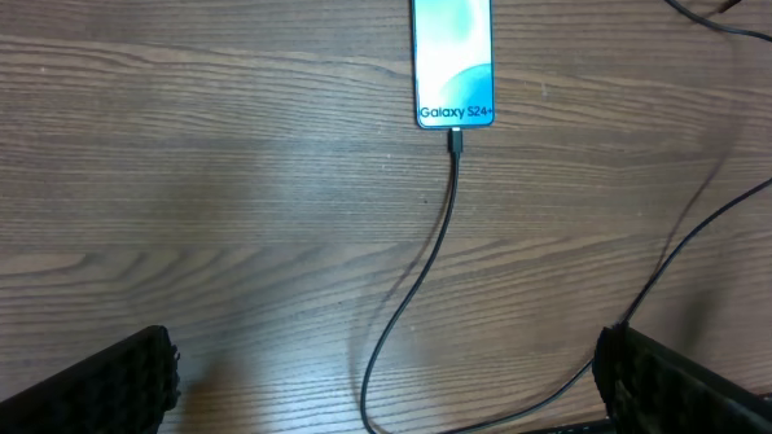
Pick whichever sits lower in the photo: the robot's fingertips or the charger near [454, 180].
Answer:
The robot's fingertips.
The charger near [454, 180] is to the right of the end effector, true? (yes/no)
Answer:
Yes.
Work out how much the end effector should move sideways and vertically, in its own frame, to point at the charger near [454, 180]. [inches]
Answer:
2.8 in right / 3.2 in down.
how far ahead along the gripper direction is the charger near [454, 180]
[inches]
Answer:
About 11.3 in.
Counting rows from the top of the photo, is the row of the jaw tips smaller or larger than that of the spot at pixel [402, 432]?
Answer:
Smaller.
